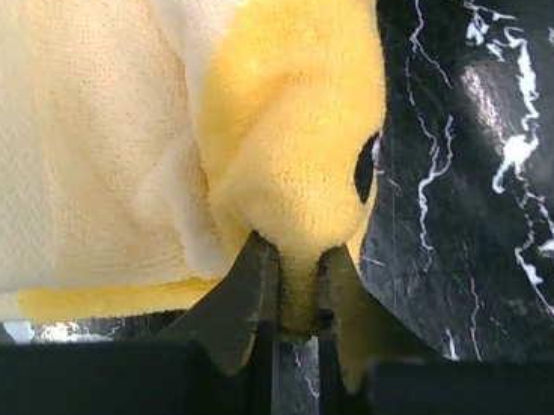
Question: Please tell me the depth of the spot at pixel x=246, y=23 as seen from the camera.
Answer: 4.9 in

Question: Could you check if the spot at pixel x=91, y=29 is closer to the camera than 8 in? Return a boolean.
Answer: True

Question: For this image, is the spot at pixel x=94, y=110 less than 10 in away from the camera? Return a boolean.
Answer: True

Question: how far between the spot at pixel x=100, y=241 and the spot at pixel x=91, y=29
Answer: 2.1 in

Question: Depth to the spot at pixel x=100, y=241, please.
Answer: 6.1 in

